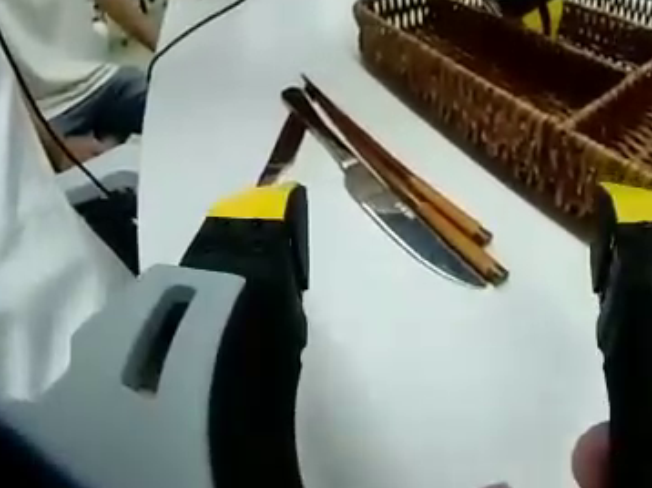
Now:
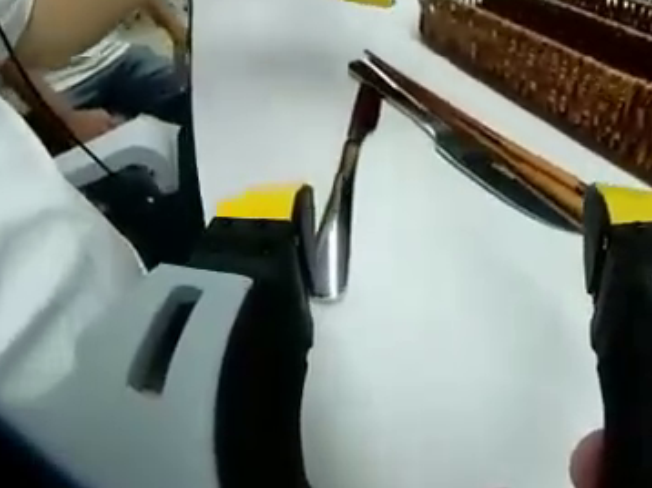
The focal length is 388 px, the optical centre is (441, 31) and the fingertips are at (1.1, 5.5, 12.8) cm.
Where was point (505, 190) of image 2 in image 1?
[403, 233]
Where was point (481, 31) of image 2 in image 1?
[406, 55]
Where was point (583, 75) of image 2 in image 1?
[497, 108]
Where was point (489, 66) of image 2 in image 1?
[415, 90]
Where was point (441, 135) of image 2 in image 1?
[352, 170]
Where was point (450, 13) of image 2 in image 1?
[381, 35]
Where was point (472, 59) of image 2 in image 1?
[403, 80]
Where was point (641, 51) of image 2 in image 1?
[581, 71]
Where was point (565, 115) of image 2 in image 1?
[483, 147]
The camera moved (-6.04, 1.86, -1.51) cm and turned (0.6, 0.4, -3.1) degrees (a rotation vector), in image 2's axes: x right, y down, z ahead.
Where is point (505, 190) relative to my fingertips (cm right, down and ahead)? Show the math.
Same point in image 1: (403, 233)
Lens distortion: too large to triangulate
Estimated depth ≈ 19.3 cm
Right of the camera ≈ 3.4 cm
Down from the camera ≈ 8.5 cm
Offset = (right, down, depth) − fingertips = (3.4, 8.5, 19.3) − (1.1, 5.5, 12.8) = (2.3, 3.0, 6.5) cm
Would the fingertips close on that exact spot? no
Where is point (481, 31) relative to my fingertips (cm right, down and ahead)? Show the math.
Same point in image 1: (406, 55)
Lens distortion: small
Without the rotation = (406, 55) rotated by (-0.6, -0.4, 3.1) degrees = (402, 57)
Parallax in x = 402 − 481 = -79 px
Pixels from centre = 402 − 441 = -39 px
Depth = (focal length × move right − pixels from centre × move ahead) ÷ parallax = (388 × (-6.04) − (-39) × (-1.51)) ÷ (-79) = (-2343.52 − 58.89) ÷ (-79) = -2402.41 ÷ (-79) = 30.4 cm
Right of the camera = (x − centre x) × depth ÷ focal length = (481 − 441) × 30.4 ÷ 388 = 3.1 cm
Down from the camera = (y − centre y) × depth ÷ focal length = (31 − 31) × 30.4 ÷ 388 = 0.0 cm
Offset = (right, down, depth) − fingertips = (3.1, 0.0, 30.4) − (1.1, 5.5, 12.8) = (2.0, -5.5, 17.6) cm
Would the fingertips close on that exact spot? no
